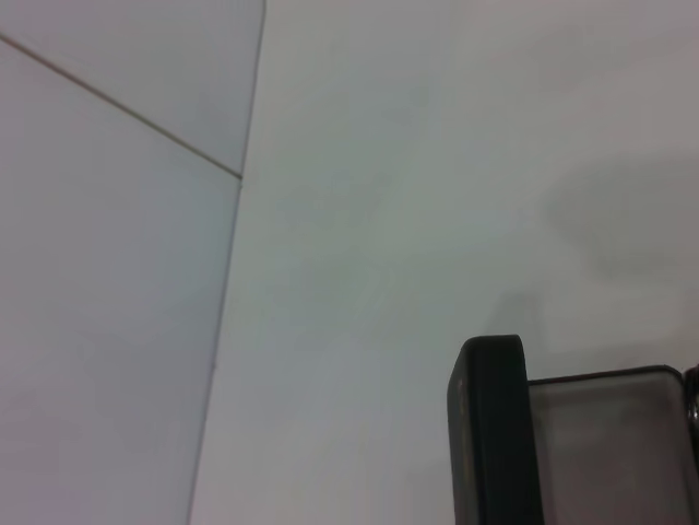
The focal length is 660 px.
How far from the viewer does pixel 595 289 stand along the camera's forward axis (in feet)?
0.854

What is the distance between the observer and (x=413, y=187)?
13.64 inches

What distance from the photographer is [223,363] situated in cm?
40.3

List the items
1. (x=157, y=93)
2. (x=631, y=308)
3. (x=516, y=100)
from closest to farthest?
(x=631, y=308) → (x=516, y=100) → (x=157, y=93)

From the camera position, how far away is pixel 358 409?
32.1 cm

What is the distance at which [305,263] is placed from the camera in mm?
383

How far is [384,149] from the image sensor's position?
37.1 centimetres

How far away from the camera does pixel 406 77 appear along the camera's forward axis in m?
0.380

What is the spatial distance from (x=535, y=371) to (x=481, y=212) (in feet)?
0.272

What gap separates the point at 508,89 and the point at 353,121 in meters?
0.103

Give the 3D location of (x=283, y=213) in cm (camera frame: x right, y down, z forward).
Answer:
(-3.6, -3.2, 41.1)

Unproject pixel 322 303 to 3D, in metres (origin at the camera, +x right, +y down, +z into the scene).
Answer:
(-0.011, 0.021, 0.363)

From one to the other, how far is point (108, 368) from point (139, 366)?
18 mm

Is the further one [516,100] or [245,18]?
[245,18]

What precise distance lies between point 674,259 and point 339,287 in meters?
0.168

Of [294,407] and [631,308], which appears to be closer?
[631,308]

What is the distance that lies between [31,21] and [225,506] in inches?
10.97

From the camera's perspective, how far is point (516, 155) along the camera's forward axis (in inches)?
12.20

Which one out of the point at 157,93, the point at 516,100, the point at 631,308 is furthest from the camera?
the point at 157,93

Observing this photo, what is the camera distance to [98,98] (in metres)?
0.377

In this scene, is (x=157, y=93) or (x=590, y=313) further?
(x=157, y=93)

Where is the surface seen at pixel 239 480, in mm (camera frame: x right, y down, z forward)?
(-56, 117, 364)

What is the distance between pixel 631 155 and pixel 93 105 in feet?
0.915
